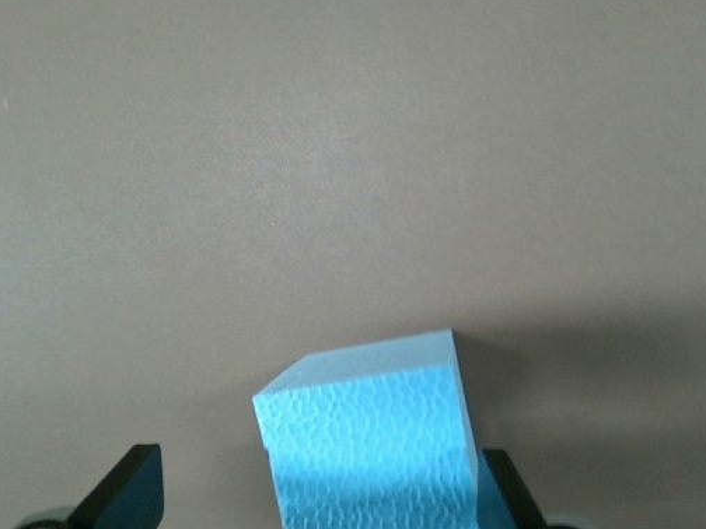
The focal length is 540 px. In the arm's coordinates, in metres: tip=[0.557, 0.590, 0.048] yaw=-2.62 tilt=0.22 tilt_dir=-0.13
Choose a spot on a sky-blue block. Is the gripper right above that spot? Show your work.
Sky-blue block: pixel (364, 424)
Where the gripper would land: (325, 459)
Error right in the picture ~ 0.013 m
Error up in the picture ~ 0.013 m
Picture right, in the arm's axes = (cos(yaw), sin(yaw)) = (cos(-2.62), sin(-2.62)) = (-0.867, -0.498)
Picture up, in the arm's axes = (-sin(yaw), cos(yaw)) = (0.498, -0.867)
Move = error right * picture right + error up * picture up = 0.013 * (-0.867, -0.498) + 0.013 * (0.498, -0.867) = (-0.005, -0.018) m
New position = tip + move = (0.557, 0.590) + (-0.005, -0.018) = (0.552, 0.572) m
Length of the move = sqrt((-0.005)**2 + (-0.018)**2) = 0.019 m
Lined up (within 0.02 m)? 0.019 < 0.02, so yes
